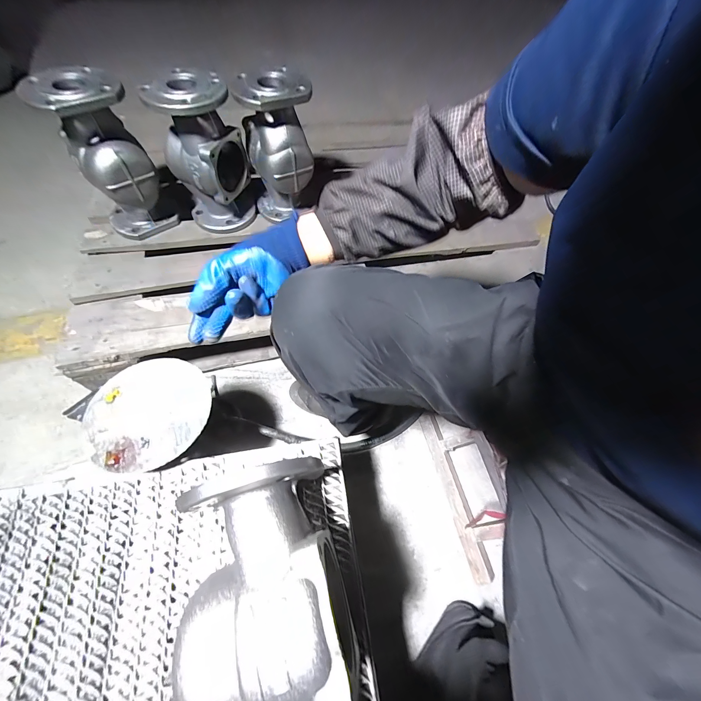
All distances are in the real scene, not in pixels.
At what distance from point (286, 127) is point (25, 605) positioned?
0.832 metres

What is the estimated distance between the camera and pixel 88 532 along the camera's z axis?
1.255 ft

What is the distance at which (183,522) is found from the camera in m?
0.394

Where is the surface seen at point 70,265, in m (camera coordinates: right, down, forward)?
(-0.782, -0.238, 0.823)

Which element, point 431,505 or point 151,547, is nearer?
point 151,547

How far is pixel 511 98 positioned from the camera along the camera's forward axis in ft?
0.713

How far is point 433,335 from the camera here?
29.5 cm

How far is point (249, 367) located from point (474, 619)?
64.0 cm

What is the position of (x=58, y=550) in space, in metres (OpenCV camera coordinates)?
(-0.369, 0.252, 0.372)

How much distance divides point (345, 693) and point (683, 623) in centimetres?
25.5

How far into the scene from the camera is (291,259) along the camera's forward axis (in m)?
0.347

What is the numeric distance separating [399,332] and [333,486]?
0.264m

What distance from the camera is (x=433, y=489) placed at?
62.5 centimetres

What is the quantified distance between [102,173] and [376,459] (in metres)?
0.802

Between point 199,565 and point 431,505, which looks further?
point 431,505

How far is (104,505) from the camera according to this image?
0.397 m

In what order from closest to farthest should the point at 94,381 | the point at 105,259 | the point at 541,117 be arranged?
the point at 541,117 → the point at 94,381 → the point at 105,259

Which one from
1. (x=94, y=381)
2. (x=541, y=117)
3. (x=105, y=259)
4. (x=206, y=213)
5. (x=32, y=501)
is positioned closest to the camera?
(x=541, y=117)

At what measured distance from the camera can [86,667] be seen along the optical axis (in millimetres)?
324

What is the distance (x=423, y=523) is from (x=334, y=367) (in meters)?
0.474

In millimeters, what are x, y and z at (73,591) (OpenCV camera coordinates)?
(-332, 289, 353)

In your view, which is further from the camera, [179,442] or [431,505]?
[431,505]

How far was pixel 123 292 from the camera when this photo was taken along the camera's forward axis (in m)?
0.646
